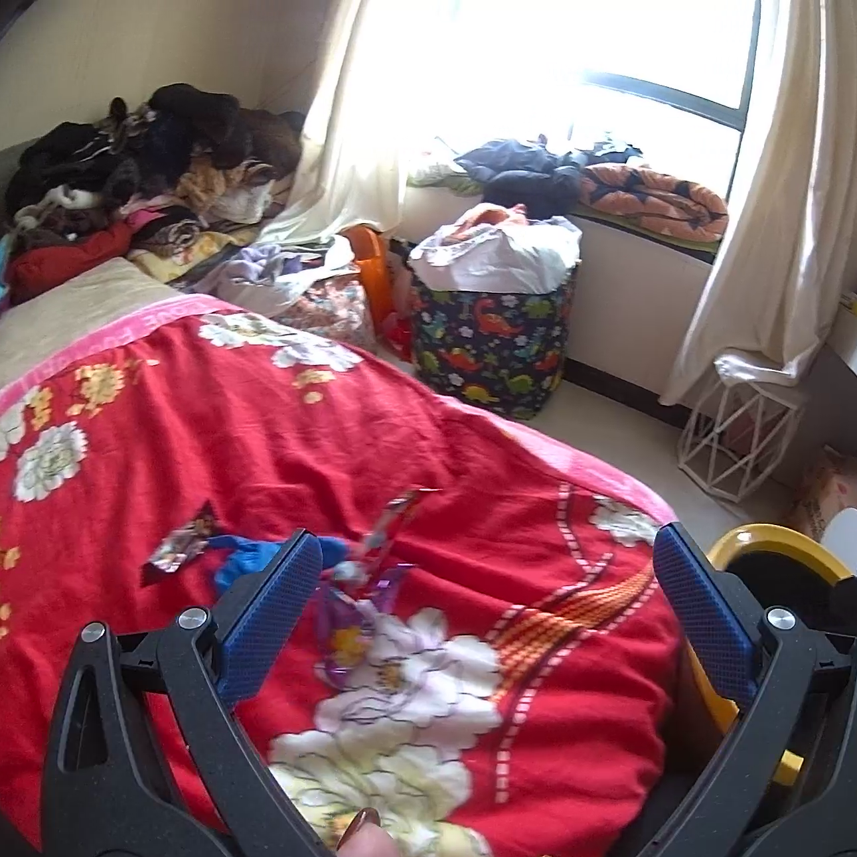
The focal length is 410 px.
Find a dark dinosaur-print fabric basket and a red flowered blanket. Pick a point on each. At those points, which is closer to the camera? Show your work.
Dark dinosaur-print fabric basket: at (495, 352), depth ≈ 119.6 cm
Red flowered blanket: at (506, 702), depth ≈ 19.1 cm
Comparison: 19.1 < 119.6
Closer: red flowered blanket
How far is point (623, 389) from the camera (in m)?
1.52
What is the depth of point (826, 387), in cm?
104.8
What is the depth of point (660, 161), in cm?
119.3
